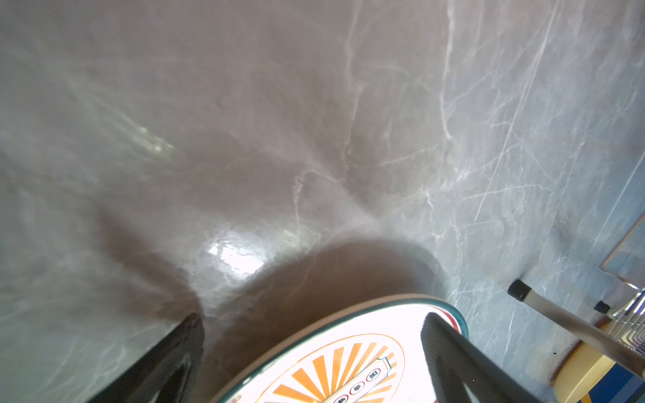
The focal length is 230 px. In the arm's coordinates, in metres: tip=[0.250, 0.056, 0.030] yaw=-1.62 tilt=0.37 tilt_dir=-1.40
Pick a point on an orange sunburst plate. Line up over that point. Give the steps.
Orange sunburst plate: pixel (334, 363)
Where the gripper would land: (296, 288)
Offset right in the image ≈ 0.020 m
Offset up in the image ≈ -0.052 m
Image right, in the arm's axes = (cos(yaw), sin(yaw)) = (cos(-1.62), sin(-1.62)) = (-0.049, -0.999)
Image up, in the arm's axes = (-sin(yaw), cos(yaw)) = (0.999, -0.049)
Move = offset right × image right + offset up × image up = 0.020 × (-0.049, -0.999) + (-0.052) × (0.999, -0.049) = (-0.053, -0.017) m
New position = tip + move = (0.250, 0.056) + (-0.053, -0.017) = (0.197, 0.039) m
Length of the move = √((-0.053)² + (-0.017)²) = 0.056 m
Lined up before the move (within 0.02 m)? 0.056 ≥ 0.02, so no
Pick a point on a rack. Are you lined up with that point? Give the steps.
Rack: pixel (558, 315)
Where the gripper would land: (296, 288)
Offset right in the image ≈ 0.201 m
Offset up in the image ≈ -0.063 m
Image right, in the arm's axes = (cos(yaw), sin(yaw)) = (cos(-1.62), sin(-1.62)) = (-0.049, -0.999)
Image up, in the arm's axes = (-sin(yaw), cos(yaw)) = (0.999, -0.049)
Move = offset right × image right + offset up × image up = 0.201 × (-0.049, -0.999) + (-0.063) × (0.999, -0.049) = (-0.073, -0.198) m
New position = tip + move = (0.250, 0.056) + (-0.073, -0.198) = (0.177, -0.142) m
Length of the move = √((-0.073)² + (-0.198)²) = 0.211 m
Lined up (within 0.02 m)? 0.211 ≥ 0.02, so no
